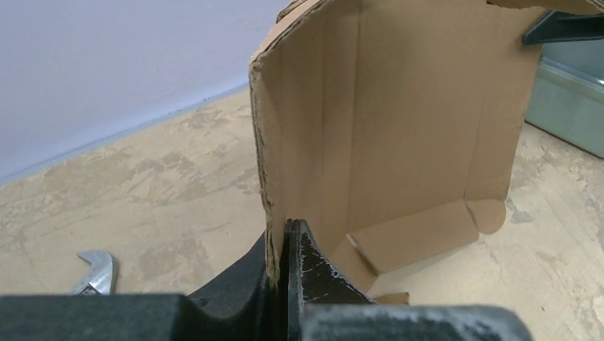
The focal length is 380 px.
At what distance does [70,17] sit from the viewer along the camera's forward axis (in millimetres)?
481

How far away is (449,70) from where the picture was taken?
0.38 m

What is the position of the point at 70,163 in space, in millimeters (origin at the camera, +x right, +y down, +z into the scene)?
(-333, -10, 543)

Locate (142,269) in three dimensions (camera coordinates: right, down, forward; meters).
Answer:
(-0.182, 0.113, 0.432)

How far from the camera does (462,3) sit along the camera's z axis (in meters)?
0.35

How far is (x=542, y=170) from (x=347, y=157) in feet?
1.17

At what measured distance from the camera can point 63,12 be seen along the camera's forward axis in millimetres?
473

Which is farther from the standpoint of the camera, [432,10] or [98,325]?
[432,10]

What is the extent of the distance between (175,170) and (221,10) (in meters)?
0.27

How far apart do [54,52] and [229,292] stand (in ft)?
1.79

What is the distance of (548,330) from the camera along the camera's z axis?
0.39 m

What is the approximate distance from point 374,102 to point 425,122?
0.08 m

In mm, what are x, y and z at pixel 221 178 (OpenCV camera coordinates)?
(-111, 11, 528)

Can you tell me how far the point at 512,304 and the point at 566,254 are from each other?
4.41 inches

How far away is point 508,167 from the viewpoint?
1.583ft

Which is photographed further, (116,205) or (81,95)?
(81,95)

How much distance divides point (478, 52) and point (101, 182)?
1.639 feet

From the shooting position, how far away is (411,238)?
45.7 cm

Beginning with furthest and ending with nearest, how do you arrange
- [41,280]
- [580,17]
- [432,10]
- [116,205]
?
[116,205], [41,280], [580,17], [432,10]

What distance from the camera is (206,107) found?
0.64 m

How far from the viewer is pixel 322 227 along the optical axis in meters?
0.38

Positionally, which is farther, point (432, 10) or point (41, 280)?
point (41, 280)

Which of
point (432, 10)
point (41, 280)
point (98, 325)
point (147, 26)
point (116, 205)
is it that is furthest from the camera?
point (147, 26)
